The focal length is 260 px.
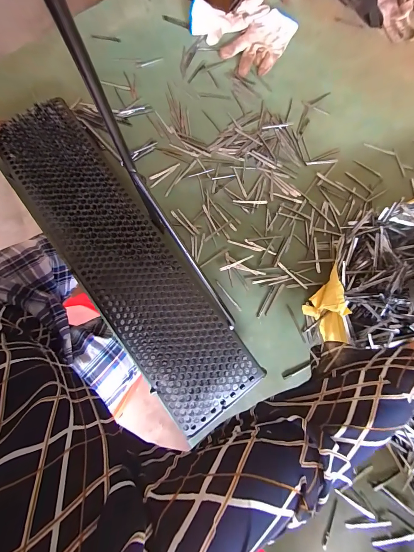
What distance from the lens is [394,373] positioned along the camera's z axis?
0.962 feet

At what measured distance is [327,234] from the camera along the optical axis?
494mm

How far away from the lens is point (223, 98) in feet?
1.744

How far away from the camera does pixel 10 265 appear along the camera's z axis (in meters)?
0.524

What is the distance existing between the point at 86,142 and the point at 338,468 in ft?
1.805

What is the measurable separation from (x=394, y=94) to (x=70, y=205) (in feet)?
2.277

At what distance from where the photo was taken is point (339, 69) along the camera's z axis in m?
0.531

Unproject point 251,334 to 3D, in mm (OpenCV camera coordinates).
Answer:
(78, 99, 474)

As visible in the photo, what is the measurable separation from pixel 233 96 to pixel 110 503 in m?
0.647

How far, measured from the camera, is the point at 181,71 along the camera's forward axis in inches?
21.50

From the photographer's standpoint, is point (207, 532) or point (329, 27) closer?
point (207, 532)

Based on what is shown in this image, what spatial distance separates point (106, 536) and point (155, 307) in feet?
0.863

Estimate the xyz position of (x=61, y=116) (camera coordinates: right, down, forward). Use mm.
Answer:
(-261, -288, 451)

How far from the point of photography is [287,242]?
0.495 m

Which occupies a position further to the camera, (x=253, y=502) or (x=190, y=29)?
(x=190, y=29)

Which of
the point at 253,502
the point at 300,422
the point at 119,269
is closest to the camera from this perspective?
the point at 253,502

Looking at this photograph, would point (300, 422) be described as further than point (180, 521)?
Yes

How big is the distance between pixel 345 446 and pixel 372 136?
562 mm

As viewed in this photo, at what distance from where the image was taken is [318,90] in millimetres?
529

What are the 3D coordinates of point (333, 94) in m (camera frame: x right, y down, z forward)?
(0.277, -0.398, 0.531)

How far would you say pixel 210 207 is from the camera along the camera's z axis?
1.645 ft

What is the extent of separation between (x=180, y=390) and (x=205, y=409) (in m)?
0.044

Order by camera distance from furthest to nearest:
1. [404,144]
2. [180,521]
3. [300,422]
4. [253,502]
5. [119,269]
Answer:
[404,144]
[119,269]
[300,422]
[253,502]
[180,521]
